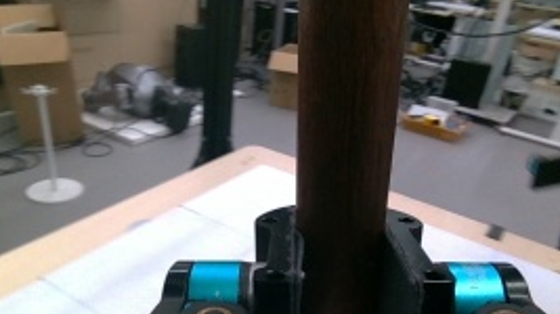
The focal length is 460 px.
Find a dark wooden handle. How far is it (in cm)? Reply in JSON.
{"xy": [353, 3], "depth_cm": 7.4}
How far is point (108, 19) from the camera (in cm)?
275.6
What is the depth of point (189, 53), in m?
3.227
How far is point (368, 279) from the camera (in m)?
0.095
